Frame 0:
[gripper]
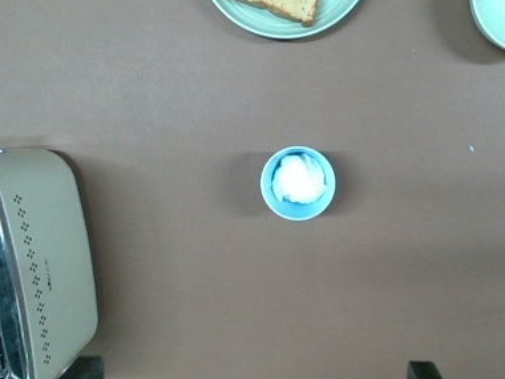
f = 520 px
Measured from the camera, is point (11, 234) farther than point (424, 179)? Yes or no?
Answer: no
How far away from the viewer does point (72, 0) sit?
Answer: 611 millimetres
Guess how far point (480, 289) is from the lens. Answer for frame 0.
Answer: 605 millimetres
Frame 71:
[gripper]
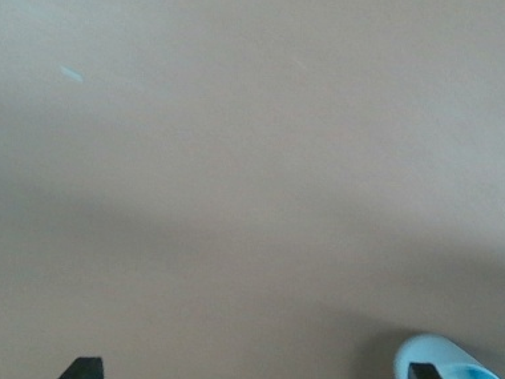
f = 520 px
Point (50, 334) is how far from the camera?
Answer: 450 millimetres
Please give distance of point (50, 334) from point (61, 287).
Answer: 43 millimetres
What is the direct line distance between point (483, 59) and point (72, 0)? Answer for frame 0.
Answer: 478 millimetres
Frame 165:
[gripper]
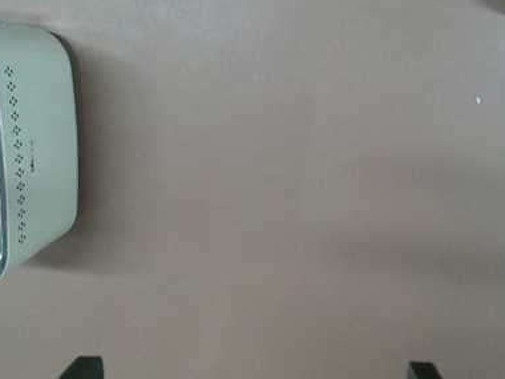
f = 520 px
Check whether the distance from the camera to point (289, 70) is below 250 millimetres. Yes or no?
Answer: no
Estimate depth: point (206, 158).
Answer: 623 millimetres
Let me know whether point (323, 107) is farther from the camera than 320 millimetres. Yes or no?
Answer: yes
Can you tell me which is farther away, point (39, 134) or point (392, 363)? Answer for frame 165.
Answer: point (392, 363)
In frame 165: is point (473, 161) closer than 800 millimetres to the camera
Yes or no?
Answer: yes
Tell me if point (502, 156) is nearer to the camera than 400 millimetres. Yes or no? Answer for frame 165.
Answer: no
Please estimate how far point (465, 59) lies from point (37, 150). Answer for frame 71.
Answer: 354 millimetres
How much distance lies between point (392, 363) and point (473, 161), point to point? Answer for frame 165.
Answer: 280 millimetres
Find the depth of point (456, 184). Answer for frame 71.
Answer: 411 millimetres
